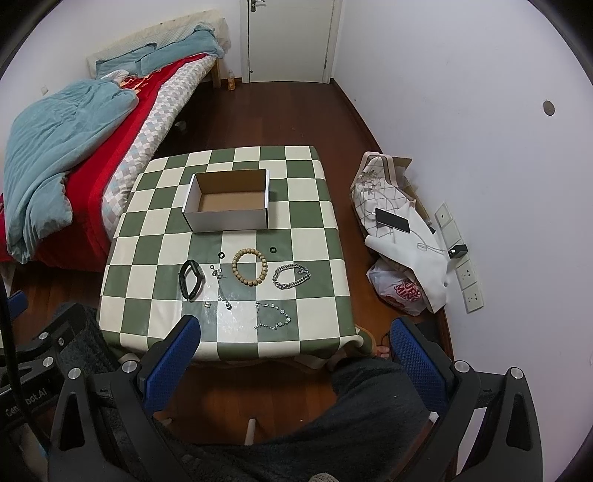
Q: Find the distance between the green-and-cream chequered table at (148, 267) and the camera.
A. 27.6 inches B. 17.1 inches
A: B.
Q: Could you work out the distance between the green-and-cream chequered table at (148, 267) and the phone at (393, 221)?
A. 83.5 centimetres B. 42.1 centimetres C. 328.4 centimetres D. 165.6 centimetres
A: A.
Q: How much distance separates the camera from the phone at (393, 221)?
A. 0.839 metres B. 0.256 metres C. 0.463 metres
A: A.
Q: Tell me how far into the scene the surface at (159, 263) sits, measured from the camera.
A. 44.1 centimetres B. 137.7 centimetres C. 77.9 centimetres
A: A.
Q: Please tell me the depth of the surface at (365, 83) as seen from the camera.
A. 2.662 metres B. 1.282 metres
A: B.
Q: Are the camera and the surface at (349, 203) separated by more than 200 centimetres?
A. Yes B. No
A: B.
